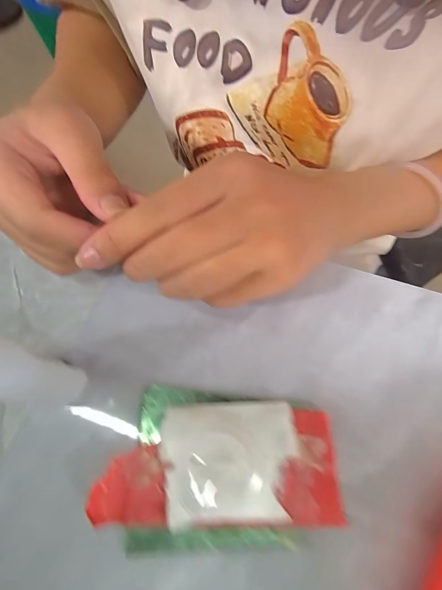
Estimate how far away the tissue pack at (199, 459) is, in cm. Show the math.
Edge pixels: (87, 497), (339, 487)
Actual span ≈ 11.6 cm
Span in pixels = √((339 − 87)² + (497 − 487)²) = 252 px
Focal length ≈ 290 px
Depth = focal length × actual span / span in pixels = 290 × 11.6 / 252 = 13.3 cm
